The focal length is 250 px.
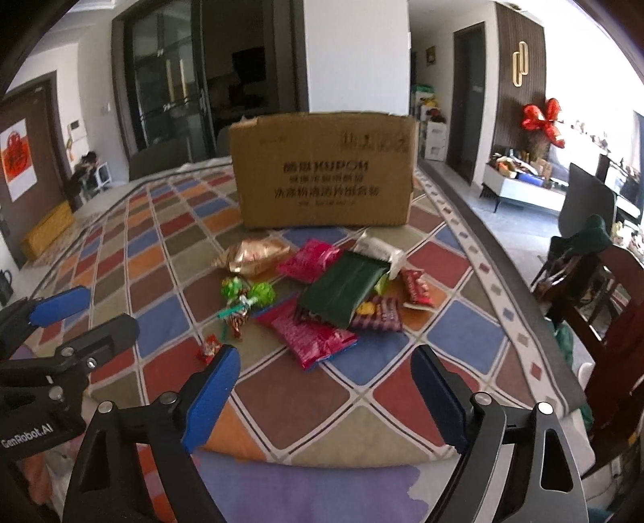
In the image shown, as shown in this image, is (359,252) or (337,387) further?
(359,252)

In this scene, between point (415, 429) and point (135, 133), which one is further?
point (135, 133)

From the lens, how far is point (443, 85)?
2.512 meters

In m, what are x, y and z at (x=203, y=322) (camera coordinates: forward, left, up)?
(0.226, 0.122, -0.045)

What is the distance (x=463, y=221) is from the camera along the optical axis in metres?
0.353

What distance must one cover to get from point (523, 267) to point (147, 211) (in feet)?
6.735

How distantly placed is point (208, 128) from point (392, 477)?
1952 millimetres

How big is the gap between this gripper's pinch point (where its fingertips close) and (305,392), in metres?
0.066

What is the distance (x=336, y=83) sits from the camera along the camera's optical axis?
112.1 centimetres

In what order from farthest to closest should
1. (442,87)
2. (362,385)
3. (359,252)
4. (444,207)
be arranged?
(442,87) > (444,207) > (359,252) > (362,385)

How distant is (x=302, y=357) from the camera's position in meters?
0.182

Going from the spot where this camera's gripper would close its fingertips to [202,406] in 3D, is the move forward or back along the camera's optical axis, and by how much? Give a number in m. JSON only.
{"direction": "back", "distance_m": 0.061}

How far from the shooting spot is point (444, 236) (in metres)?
0.321

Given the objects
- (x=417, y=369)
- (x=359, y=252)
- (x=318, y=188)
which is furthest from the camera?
(x=318, y=188)

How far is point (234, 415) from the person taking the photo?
15.3 cm

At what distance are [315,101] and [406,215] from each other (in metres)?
1.311

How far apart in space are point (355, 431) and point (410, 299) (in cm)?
12.9

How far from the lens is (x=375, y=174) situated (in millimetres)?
282

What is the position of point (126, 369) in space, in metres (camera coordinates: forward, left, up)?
(0.176, 0.199, -0.093)

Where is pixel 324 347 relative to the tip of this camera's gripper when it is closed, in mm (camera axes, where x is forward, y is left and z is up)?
(60, 2, -19)

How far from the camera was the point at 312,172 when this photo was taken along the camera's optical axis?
0.929 feet

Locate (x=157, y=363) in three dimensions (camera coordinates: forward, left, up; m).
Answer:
(0.186, 0.159, -0.082)

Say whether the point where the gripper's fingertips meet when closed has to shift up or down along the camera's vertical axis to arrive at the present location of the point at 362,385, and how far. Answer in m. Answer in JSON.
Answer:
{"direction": "down", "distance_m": 0.044}

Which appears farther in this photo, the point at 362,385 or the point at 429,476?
the point at 362,385

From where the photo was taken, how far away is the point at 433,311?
0.226m

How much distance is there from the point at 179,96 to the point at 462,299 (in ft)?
6.742

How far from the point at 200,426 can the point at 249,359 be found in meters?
0.135
